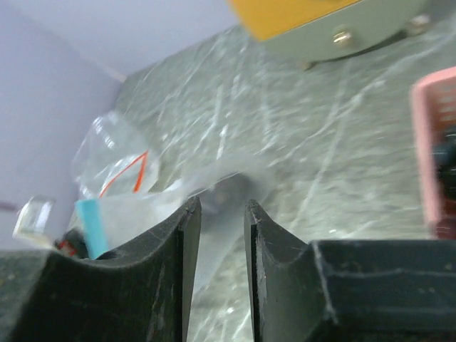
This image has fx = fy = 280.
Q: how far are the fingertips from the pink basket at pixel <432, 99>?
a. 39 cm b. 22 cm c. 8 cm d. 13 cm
b
